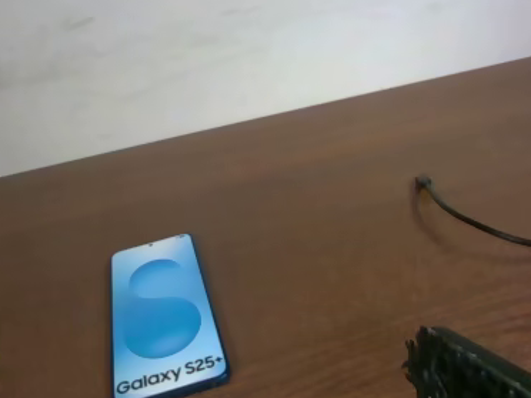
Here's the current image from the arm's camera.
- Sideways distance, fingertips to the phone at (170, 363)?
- 2.4 centimeters to the left
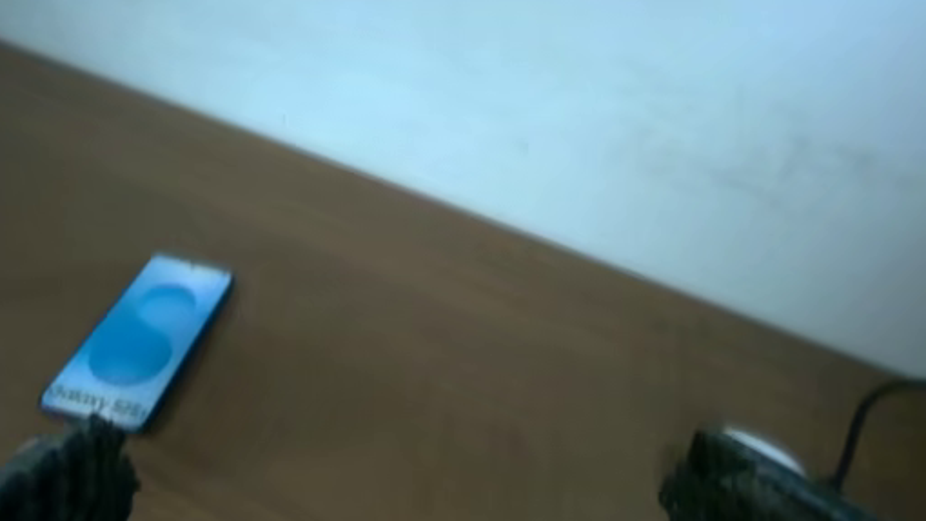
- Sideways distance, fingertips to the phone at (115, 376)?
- 20.8 centimeters to the left
